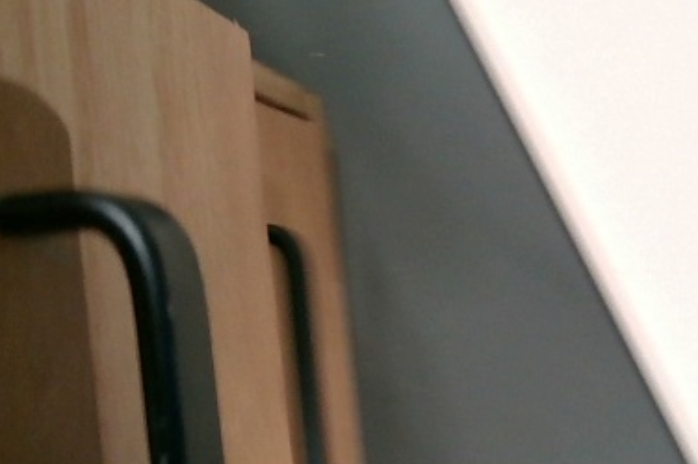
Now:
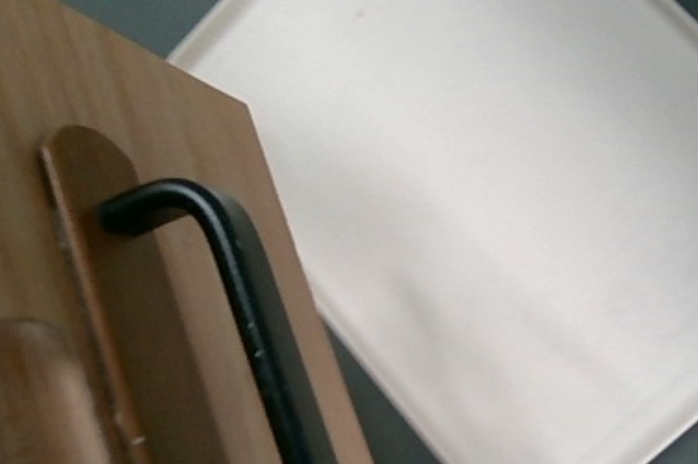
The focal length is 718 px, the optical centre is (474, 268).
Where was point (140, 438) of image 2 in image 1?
moved
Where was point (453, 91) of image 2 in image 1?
out of view
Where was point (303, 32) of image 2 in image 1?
out of view
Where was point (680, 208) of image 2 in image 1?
out of view
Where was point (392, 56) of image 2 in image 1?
out of view
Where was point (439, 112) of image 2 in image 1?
out of view
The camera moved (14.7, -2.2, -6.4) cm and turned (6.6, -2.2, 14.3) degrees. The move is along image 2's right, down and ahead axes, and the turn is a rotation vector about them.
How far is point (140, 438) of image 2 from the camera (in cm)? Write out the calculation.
In image 1: it moved, so can't triangulate
Estimated depth ≈ 16.8 cm
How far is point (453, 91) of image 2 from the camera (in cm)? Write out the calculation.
In image 1: out of view, so can't triangulate
Estimated depth ≈ 42.1 cm
